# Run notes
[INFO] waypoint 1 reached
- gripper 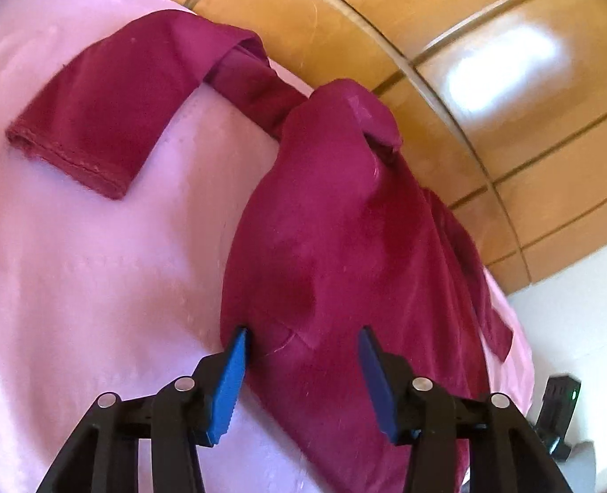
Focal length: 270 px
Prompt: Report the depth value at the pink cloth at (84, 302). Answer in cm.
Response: 8.5 cm

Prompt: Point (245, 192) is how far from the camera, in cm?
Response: 18.0 cm

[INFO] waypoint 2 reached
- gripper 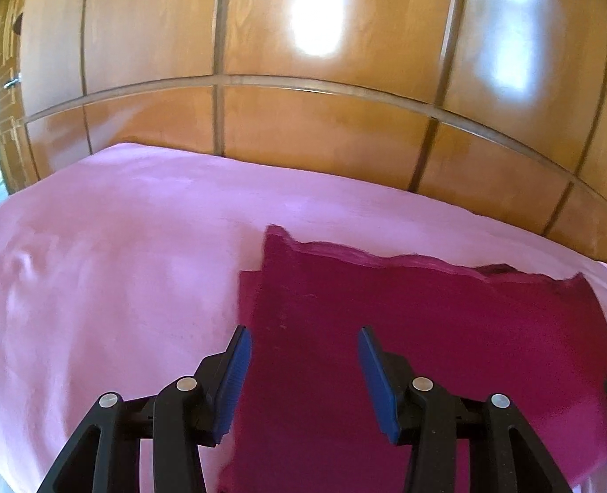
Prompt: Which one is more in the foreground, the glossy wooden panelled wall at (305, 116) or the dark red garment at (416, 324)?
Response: the dark red garment

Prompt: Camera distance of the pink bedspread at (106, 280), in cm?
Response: 20.5 cm

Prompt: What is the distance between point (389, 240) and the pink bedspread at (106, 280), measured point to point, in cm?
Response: 31.7 cm

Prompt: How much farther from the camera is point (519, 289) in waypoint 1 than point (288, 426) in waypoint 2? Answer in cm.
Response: 74.0 cm

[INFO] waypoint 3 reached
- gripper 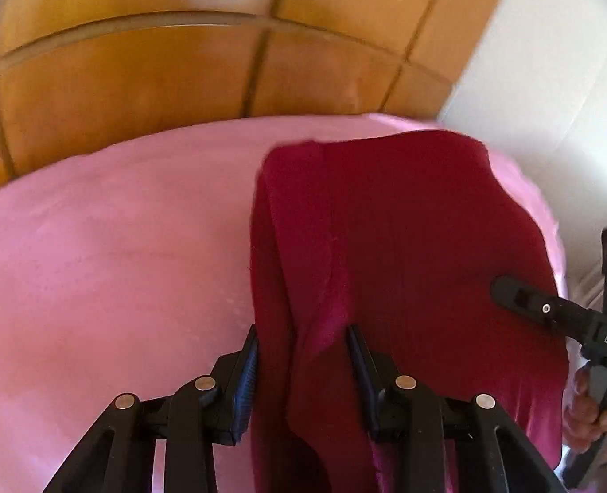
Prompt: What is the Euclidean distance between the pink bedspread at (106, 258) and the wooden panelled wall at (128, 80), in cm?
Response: 24.8 cm

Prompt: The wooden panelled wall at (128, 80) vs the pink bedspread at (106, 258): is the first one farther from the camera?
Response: yes

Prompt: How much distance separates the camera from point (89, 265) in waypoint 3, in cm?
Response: 15.0 cm

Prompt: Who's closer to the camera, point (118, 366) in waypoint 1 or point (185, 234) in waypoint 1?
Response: point (118, 366) in waypoint 1

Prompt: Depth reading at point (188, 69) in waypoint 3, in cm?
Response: 29.0 cm

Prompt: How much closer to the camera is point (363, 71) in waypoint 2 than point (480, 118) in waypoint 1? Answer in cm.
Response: 6.3 cm

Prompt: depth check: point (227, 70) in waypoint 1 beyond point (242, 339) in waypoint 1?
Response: yes

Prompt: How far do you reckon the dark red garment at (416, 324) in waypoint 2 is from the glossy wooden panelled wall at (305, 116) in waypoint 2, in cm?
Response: 38.2 cm

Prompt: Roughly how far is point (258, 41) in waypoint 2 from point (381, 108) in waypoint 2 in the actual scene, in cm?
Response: 23.5 cm

